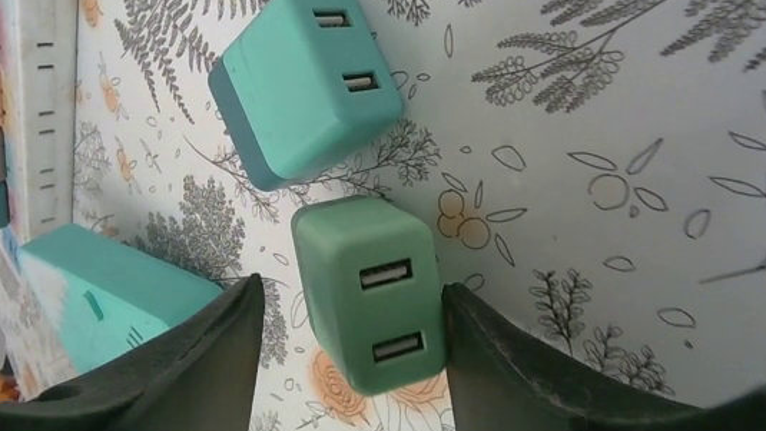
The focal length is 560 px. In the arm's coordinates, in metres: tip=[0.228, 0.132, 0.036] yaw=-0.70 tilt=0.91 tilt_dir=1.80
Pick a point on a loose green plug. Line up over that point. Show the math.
Loose green plug: pixel (370, 295)
Spot straight below the gripper: (351, 293)
Gap right in the picture ≈ 0.014 m
Gap up in the picture ≈ 0.008 m
Picture right, in the arm's axes = (cos(yaw), sin(yaw)) = (cos(-0.70), sin(-0.70)) = (0.765, -0.644)
Picture up, in the arm's axes = (-sin(yaw), cos(yaw)) = (0.644, 0.765)
Move = gap right × picture right + gap up × picture up = 0.014 × (0.765, -0.644) + 0.008 × (0.644, 0.765) = (0.016, -0.003) m
Goal = tip + move = (0.228, 0.132) + (0.016, -0.003) = (0.244, 0.129) m
Length of the move = √(0.016² + (-0.003)²) = 0.016 m
Lined up already (within 0.02 m)? 0.016 < 0.02, so yes
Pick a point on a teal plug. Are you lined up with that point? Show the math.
Teal plug: pixel (305, 80)
Spot straight below the gripper: (351, 293)
Gap right in the picture ≈ -0.013 m
Gap up in the picture ≈ 0.054 m
Picture right, in the arm's axes = (cos(yaw), sin(yaw)) = (cos(-0.70), sin(-0.70)) = (0.765, -0.644)
Picture up, in the arm's axes = (-sin(yaw), cos(yaw)) = (0.644, 0.765)
Move = gap right × picture right + gap up × picture up = -0.013 × (0.765, -0.644) + 0.054 × (0.644, 0.765) = (0.025, 0.050) m
Goal = tip + move = (0.228, 0.132) + (0.025, 0.050) = (0.253, 0.182) m
Length of the move = √(0.025² + 0.050²) = 0.056 m
Lined up (within 0.02 m)? 0.056 ≥ 0.02, so no
